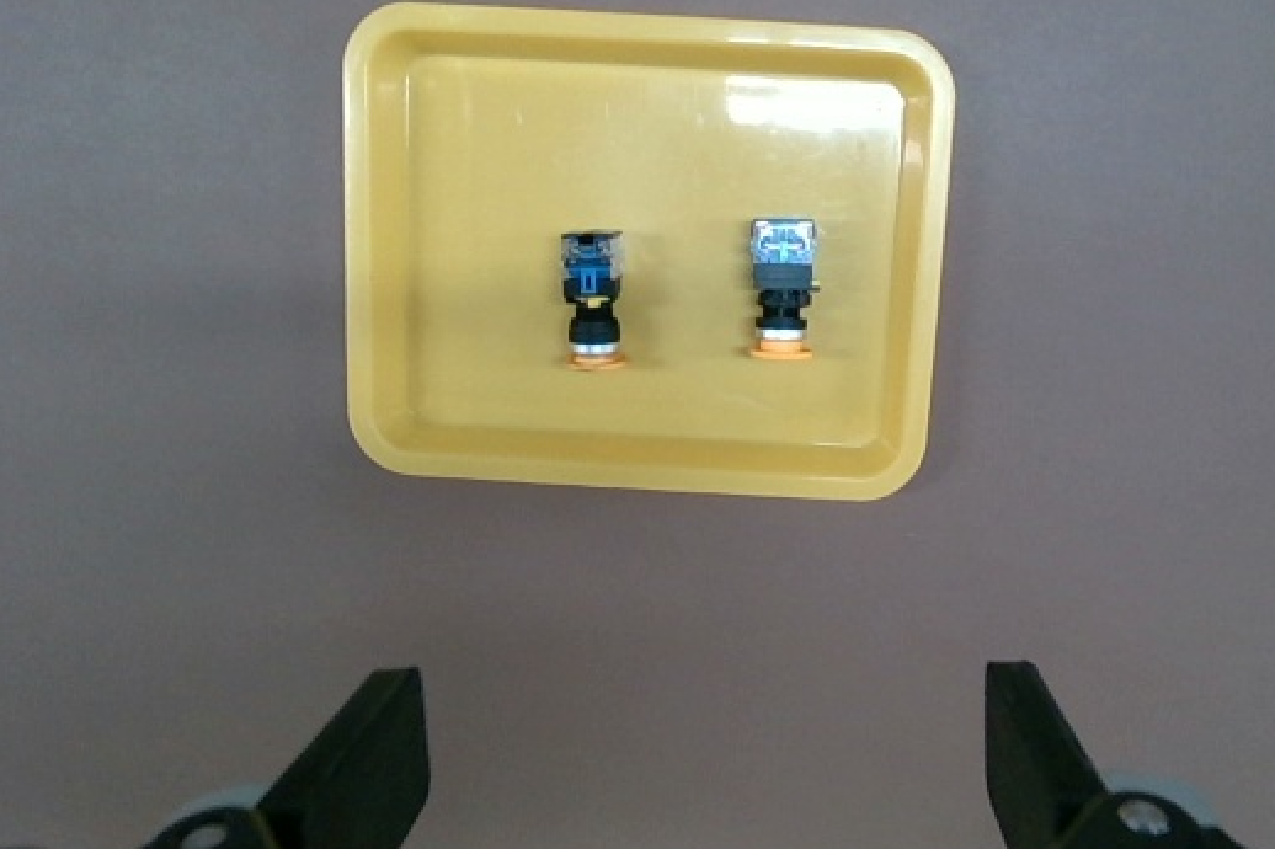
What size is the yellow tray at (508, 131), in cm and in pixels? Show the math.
True size ≈ 32.9 cm
Edges: (348, 236), (938, 267)
Size in the image = √((938 − 348)² + (267 − 236)²) = 591 px
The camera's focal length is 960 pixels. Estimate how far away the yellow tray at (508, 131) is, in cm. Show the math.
Depth = focal length × true size / size in the image = 960 × 32.9 / 591 = 53.4 cm
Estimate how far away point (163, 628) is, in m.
0.594
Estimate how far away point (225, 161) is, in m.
0.547
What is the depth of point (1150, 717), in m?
0.591
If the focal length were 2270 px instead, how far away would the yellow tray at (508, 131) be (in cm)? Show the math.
Depth = focal length × true size / size in the image = 2270 × 32.9 / 591 = 126.4 cm
